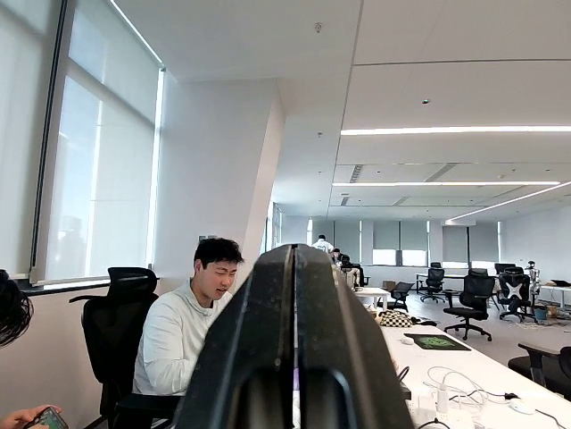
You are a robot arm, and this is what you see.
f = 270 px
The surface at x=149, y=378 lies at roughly 92 cm from the camera.
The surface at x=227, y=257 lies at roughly 108 cm from the camera.
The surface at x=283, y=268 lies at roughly 8 cm from the camera.
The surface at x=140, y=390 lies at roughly 105 cm from the camera.
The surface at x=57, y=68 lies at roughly 173 cm from the camera.
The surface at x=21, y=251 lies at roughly 152 cm from the camera.
